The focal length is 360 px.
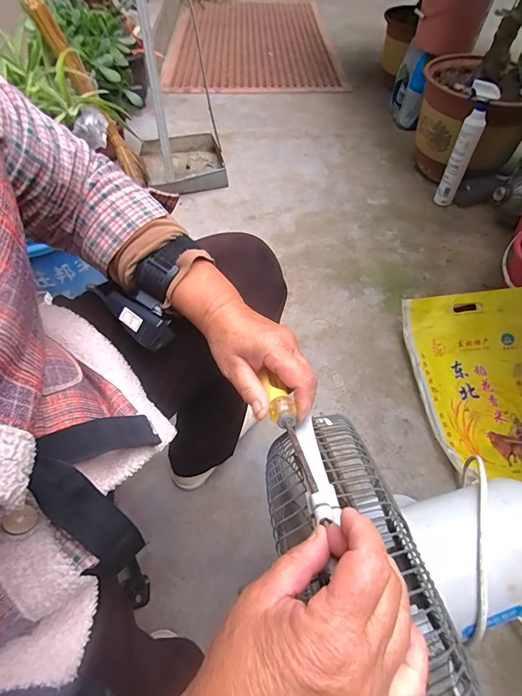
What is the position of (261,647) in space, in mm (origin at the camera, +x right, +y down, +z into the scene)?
(1, 137, 169)

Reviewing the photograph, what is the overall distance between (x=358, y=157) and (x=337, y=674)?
159.1cm

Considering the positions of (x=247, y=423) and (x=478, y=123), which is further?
(x=478, y=123)

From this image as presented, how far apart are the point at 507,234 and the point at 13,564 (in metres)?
1.400

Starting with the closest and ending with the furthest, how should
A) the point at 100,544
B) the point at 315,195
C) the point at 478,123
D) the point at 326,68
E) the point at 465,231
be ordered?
the point at 100,544
the point at 478,123
the point at 465,231
the point at 315,195
the point at 326,68

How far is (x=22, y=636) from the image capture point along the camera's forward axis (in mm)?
271

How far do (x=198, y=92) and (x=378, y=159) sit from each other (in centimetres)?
95.6

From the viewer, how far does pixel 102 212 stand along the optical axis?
1.124 ft

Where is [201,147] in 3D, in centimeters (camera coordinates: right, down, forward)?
(-22.5, -78.4, 141.8)

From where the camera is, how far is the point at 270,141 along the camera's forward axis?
58.06 inches

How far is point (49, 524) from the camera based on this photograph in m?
0.272

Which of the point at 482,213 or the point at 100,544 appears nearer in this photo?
the point at 100,544

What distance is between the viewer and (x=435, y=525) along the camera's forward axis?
316 millimetres

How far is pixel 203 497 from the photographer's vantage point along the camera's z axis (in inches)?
27.06

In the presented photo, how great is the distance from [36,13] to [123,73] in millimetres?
341

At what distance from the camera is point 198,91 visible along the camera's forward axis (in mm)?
1747

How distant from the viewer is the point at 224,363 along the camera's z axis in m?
0.330

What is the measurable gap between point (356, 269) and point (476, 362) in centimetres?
41.1

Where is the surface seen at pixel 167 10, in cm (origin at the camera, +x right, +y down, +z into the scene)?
(-50.5, -185.3, 199.4)

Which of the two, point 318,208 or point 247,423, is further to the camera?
point 318,208

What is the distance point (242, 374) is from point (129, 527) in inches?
5.94

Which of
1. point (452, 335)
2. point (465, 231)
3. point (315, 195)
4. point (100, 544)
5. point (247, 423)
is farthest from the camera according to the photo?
point (315, 195)

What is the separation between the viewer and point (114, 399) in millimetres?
358
